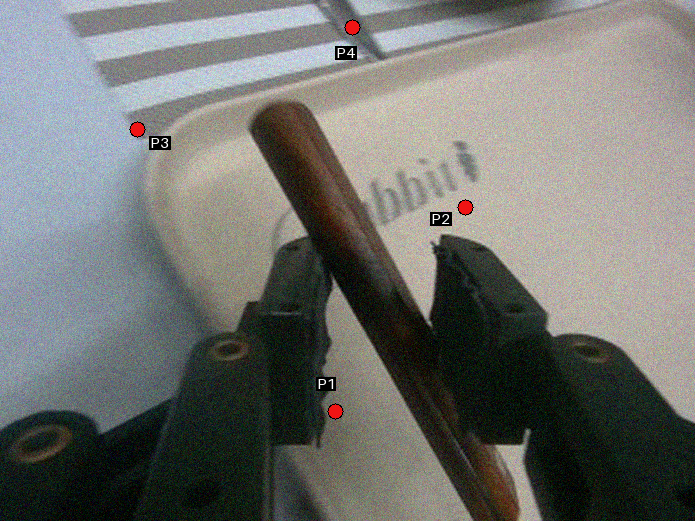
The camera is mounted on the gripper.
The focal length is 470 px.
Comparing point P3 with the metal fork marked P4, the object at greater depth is the metal fork marked P4.
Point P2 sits 18.4 cm from the camera.
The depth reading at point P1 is 13.4 cm.
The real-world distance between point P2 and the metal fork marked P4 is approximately 9.7 cm.
